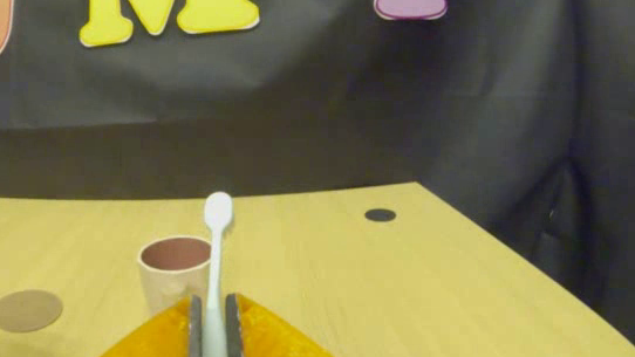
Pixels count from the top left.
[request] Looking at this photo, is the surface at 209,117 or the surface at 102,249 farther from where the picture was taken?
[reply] surface at 209,117
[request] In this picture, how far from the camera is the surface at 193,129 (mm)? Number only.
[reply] 656
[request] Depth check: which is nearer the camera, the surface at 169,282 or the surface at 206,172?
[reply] surface at 169,282
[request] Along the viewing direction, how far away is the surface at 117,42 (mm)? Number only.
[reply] 586
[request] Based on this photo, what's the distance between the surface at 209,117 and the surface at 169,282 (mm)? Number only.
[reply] 428
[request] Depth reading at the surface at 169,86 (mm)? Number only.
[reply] 621
